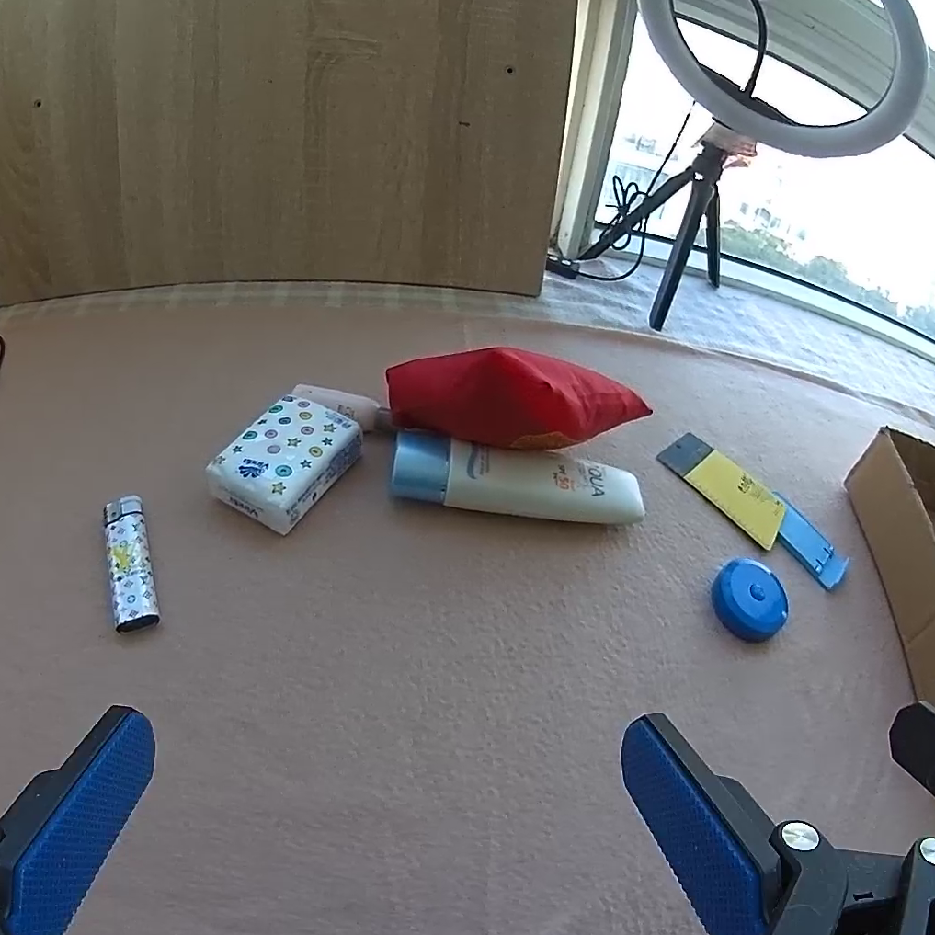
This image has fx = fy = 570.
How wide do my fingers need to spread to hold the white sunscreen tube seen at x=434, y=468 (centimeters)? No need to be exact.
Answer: 3 cm, roughly.
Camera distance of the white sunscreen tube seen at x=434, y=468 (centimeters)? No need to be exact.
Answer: The camera is 29 cm from the white sunscreen tube seen at x=434, y=468.
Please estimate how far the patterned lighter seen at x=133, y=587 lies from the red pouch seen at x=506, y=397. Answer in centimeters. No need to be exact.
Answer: That's roughly 20 cm.
